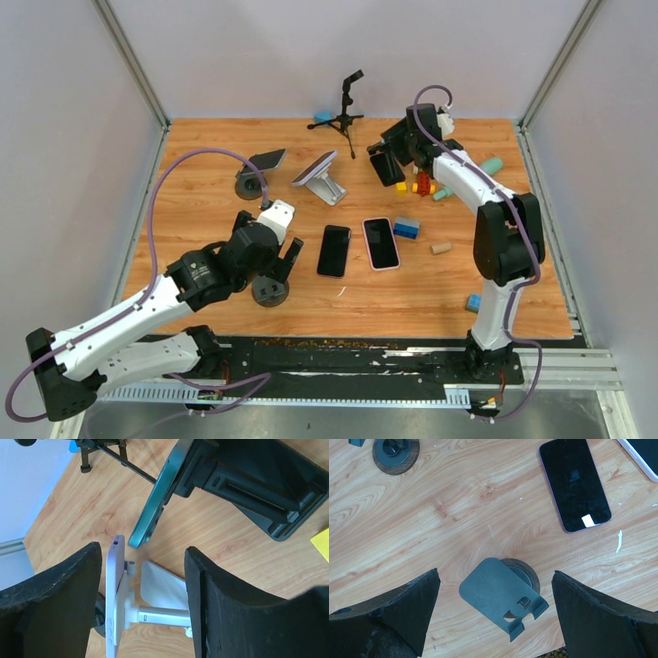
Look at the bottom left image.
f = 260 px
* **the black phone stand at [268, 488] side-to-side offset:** Right: 9 centimetres
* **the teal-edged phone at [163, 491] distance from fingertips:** 4 centimetres
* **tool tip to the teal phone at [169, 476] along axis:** 3 centimetres
